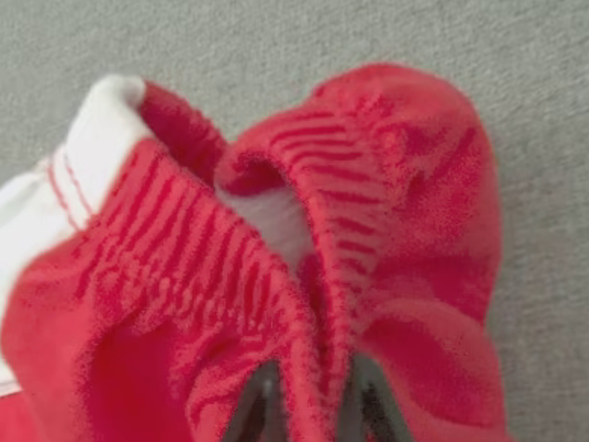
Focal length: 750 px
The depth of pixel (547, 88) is 0.19m.
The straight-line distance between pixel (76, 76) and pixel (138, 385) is 0.22m.
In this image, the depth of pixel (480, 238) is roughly 0.14m.
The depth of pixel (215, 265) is 0.10m.
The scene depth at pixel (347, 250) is 0.10m.
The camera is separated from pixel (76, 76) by 0.31m.
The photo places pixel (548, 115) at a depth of 0.19m.
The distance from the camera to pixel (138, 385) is 0.11m.
